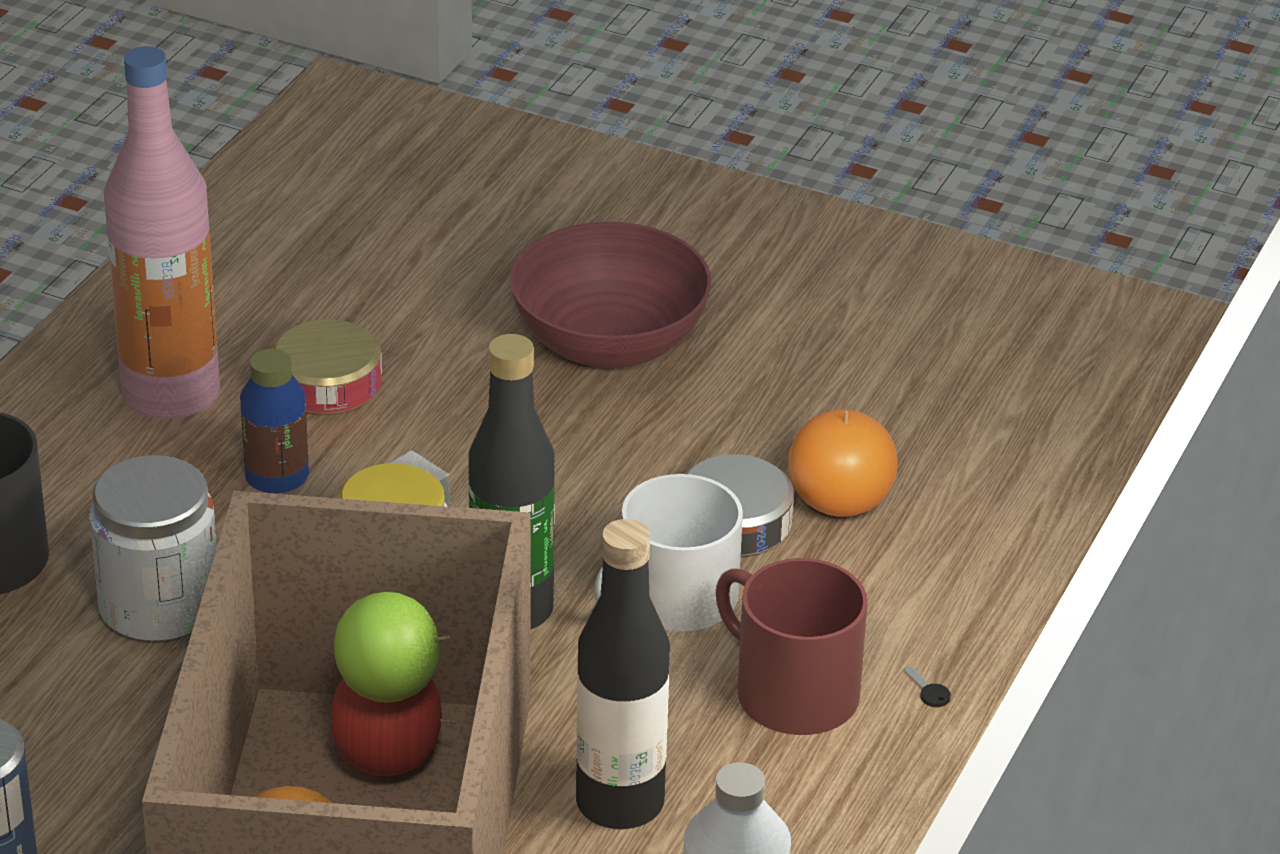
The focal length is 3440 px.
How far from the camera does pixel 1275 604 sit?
2607mm

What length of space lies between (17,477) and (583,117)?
1988 mm

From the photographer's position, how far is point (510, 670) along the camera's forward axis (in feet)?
7.31

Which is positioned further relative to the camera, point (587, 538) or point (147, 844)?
point (587, 538)

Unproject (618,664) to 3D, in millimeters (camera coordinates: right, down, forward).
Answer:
(-14, 153, 2210)

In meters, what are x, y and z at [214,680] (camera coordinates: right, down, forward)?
(-0.275, 0.164, 2.218)

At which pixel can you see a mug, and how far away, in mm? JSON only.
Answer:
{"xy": [797, 643], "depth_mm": 2323}

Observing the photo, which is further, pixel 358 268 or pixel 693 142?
pixel 693 142

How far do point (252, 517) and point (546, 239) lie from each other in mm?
522

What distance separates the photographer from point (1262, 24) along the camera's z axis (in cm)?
454.6

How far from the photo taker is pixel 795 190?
2.91 m

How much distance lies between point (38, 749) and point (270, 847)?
0.33 metres

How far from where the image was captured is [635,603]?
2196 mm

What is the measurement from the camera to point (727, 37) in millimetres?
4492

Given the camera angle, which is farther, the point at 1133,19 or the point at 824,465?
the point at 1133,19

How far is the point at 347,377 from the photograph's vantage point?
2.63m

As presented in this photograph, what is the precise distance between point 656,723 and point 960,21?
2.43 m

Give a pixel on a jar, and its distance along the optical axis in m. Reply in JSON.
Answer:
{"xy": [152, 546], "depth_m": 2.379}

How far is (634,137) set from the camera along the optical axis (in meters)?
4.30
